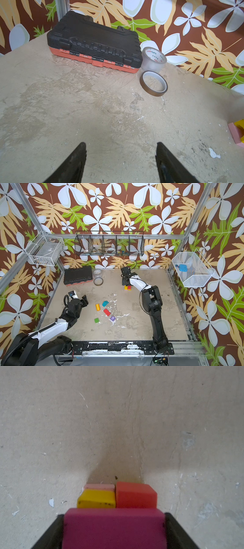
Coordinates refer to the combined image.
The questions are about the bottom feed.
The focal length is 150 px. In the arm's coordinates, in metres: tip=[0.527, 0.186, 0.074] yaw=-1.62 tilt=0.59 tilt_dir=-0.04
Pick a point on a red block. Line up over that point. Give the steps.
Red block: pixel (136, 494)
Where the gripper would land: (111, 523)
Gap right in the picture ≈ 0.018 m
Gap up in the picture ≈ 0.014 m
Picture right, in the arm's axes = (cos(yaw), sin(yaw)) = (cos(-1.62), sin(-1.62)) = (-0.049, -0.999)
Picture up, in the arm's axes = (-sin(yaw), cos(yaw)) = (0.999, -0.049)
Move = gap right × picture right + gap up × picture up = 0.018 × (-0.049, -0.999) + 0.014 × (0.999, -0.049) = (0.013, -0.019) m
Target = tip + move = (0.527, 0.186) + (0.013, -0.019) = (0.540, 0.167) m
Length of the move = √(0.013² + (-0.019)²) = 0.023 m
Already lined up (within 0.02 m)? 0.023 ≥ 0.02, so no
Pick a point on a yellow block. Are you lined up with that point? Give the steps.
Yellow block: pixel (96, 498)
Where the gripper would land: (111, 523)
Gap right in the picture ≈ -0.012 m
Gap up in the picture ≈ 0.010 m
Picture right, in the arm's axes = (cos(yaw), sin(yaw)) = (cos(-1.62), sin(-1.62)) = (-0.049, -0.999)
Picture up, in the arm's axes = (-sin(yaw), cos(yaw)) = (0.999, -0.049)
Move = gap right × picture right + gap up × picture up = -0.012 × (-0.049, -0.999) + 0.010 × (0.999, -0.049) = (0.011, 0.011) m
Target = tip + move = (0.527, 0.186) + (0.011, 0.011) = (0.538, 0.197) m
Length of the move = √(0.011² + 0.011²) = 0.016 m
Lined up (within 0.02 m)? 0.016 < 0.02, so yes
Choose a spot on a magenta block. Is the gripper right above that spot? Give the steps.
Magenta block: pixel (114, 540)
Where the gripper would land: (111, 523)
Gap right in the picture ≈ 0.002 m
Gap up in the picture ≈ -0.007 m
Picture right, in the arm's axes = (cos(yaw), sin(yaw)) = (cos(-1.62), sin(-1.62)) = (-0.049, -0.999)
Picture up, in the arm's axes = (-sin(yaw), cos(yaw)) = (0.999, -0.049)
Move = gap right × picture right + gap up × picture up = 0.002 × (-0.049, -0.999) + (-0.007) × (0.999, -0.049) = (-0.007, -0.002) m
Target = tip + move = (0.527, 0.186) + (-0.007, -0.002) = (0.520, 0.184) m
Length of the move = √((-0.007)² + (-0.002)²) = 0.007 m
Lined up (within 0.02 m)? 0.007 < 0.02, so yes
